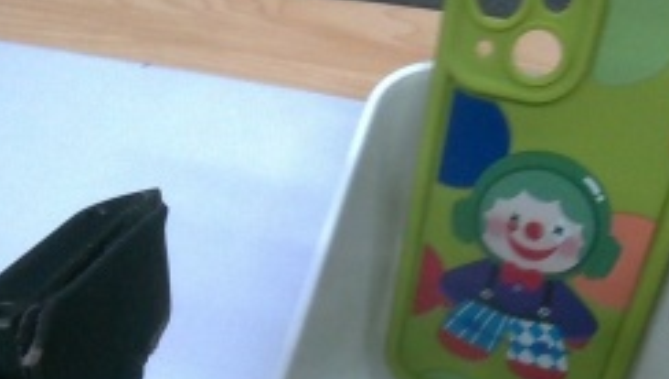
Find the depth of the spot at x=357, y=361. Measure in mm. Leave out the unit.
214
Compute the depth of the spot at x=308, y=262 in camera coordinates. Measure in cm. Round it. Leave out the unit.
26
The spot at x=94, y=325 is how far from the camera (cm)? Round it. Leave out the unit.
7
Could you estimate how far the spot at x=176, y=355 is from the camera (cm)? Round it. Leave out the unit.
24
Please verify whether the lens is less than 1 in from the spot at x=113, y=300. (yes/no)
no
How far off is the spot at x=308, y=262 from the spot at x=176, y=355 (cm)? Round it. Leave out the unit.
6
